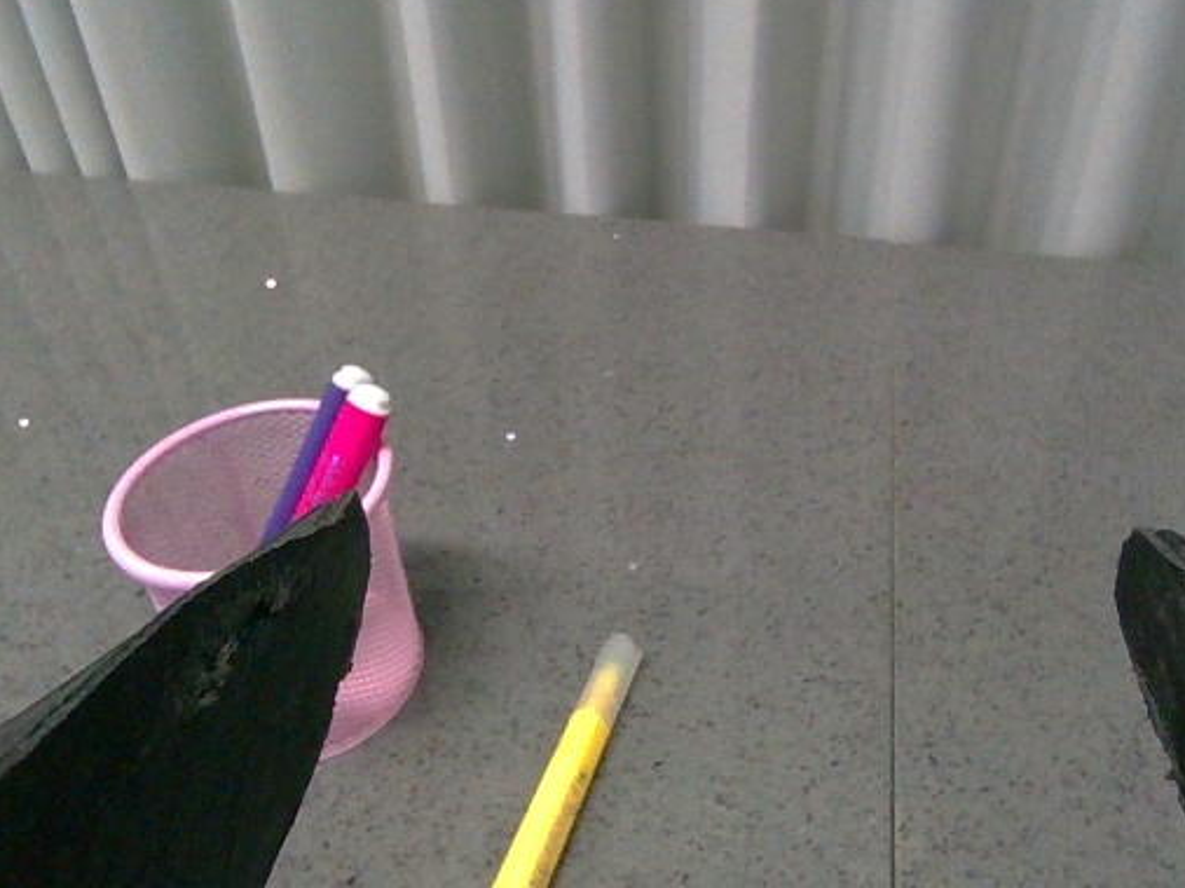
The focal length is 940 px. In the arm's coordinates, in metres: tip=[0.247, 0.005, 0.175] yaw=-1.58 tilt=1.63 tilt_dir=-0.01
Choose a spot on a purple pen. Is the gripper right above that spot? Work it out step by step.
Purple pen: at (310, 455)
Going straight down, the gripper lands: below the picture
Offset right in the picture: about -0.137 m
Offset up in the picture: about 0.187 m
Picture right, in the arm's axes = (cos(yaw), sin(yaw)) = (cos(-1.58), sin(-1.58)) = (-0.009, -1.000)
Picture up, in the arm's axes = (-sin(yaw), cos(yaw)) = (1.000, -0.009)
Move = offset right * picture right + offset up * picture up = -0.137 * (-0.009, -1.000) + 0.187 * (1.000, -0.009) = (0.188, 0.135) m
Target = tip + move = (0.247, 0.005) + (0.188, 0.135) = (0.435, 0.140) m
Distance to move = sqrt(0.188^2 + 0.135^2) = 0.231 m
Lined up (within 0.02 m)? 0.231 >= 0.02, so no
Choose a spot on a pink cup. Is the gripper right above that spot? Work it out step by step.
Pink cup: at (179, 507)
Going straight down, the gripper lands: below the picture
Offset right in the picture: about -0.187 m
Offset up in the picture: about 0.183 m
Picture right, in the arm's axes = (cos(yaw), sin(yaw)) = (cos(-1.58), sin(-1.58)) = (-0.009, -1.000)
Picture up, in the arm's axes = (-sin(yaw), cos(yaw)) = (1.000, -0.009)
Move = offset right * picture right + offset up * picture up = -0.187 * (-0.009, -1.000) + 0.183 * (1.000, -0.009) = (0.185, 0.185) m
Target = tip + move = (0.247, 0.005) + (0.185, 0.185) = (0.432, 0.190) m
Distance to move = sqrt(0.185^2 + 0.185^2) = 0.262 m
Lined up (within 0.02 m)? 0.262 >= 0.02, so no
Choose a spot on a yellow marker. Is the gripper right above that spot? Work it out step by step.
Yellow marker: at (565, 772)
Going straight down, the gripper lands: below the picture
Offset right in the picture: about -0.050 m
Offset up in the picture: about 0.130 m
Picture right, in the arm's axes = (cos(yaw), sin(yaw)) = (cos(-1.58), sin(-1.58)) = (-0.009, -1.000)
Picture up, in the arm's axes = (-sin(yaw), cos(yaw)) = (1.000, -0.009)
Move = offset right * picture right + offset up * picture up = -0.050 * (-0.009, -1.000) + 0.130 * (1.000, -0.009) = (0.130, 0.049) m
Target = tip + move = (0.247, 0.005) + (0.130, 0.049) = (0.377, 0.054) m
Distance to move = sqrt(0.130^2 + 0.049^2) = 0.139 m
Lined up (within 0.02 m)? 0.139 >= 0.02, so no
